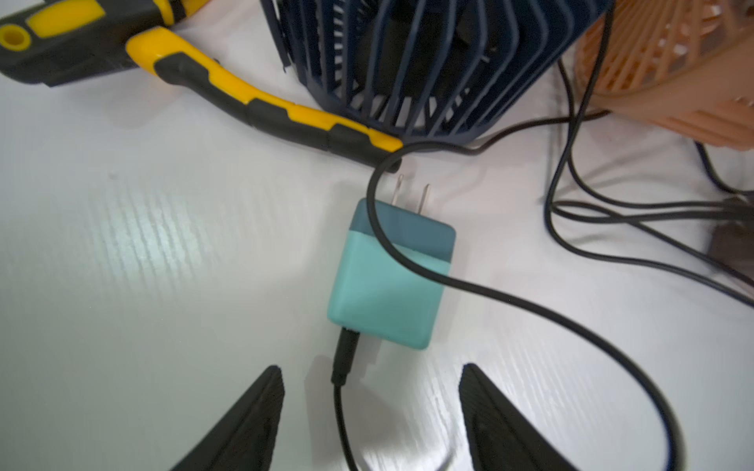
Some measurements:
Which side of the orange fan at pixel (676, 75) would you tap to send it away from the middle of the picture, right or left?
a) left b) right
a
With x increasing toward the image's left edge, which of the orange fan at pixel (676, 75) or the metal prong at pixel (399, 182) has the smaller x?
a) the metal prong b) the orange fan
b
Working up from the photo's lower edge, would the metal prong at pixel (399, 182) be met later than the teal plug at pixel (383, 300)?
a) no b) yes
b
